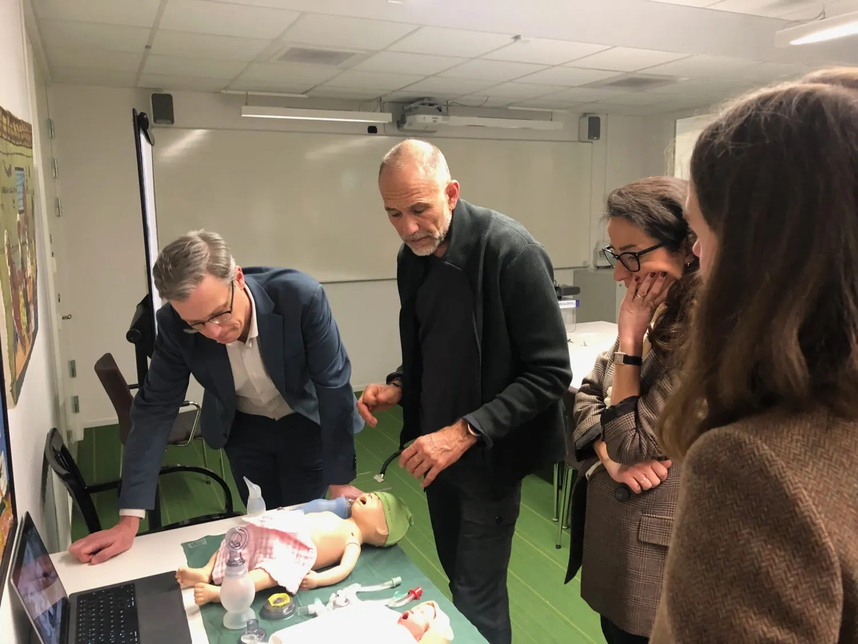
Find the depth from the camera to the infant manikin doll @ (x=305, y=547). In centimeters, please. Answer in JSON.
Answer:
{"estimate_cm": 195.3}
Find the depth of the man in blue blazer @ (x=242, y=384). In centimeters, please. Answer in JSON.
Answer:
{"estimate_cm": 232.9}
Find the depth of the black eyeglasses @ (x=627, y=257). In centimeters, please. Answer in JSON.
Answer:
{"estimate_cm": 183.6}
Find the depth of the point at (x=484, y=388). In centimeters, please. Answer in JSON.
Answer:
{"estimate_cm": 212.5}
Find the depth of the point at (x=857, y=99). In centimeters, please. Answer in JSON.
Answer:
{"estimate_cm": 113.8}
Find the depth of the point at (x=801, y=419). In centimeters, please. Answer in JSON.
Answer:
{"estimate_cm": 114.1}
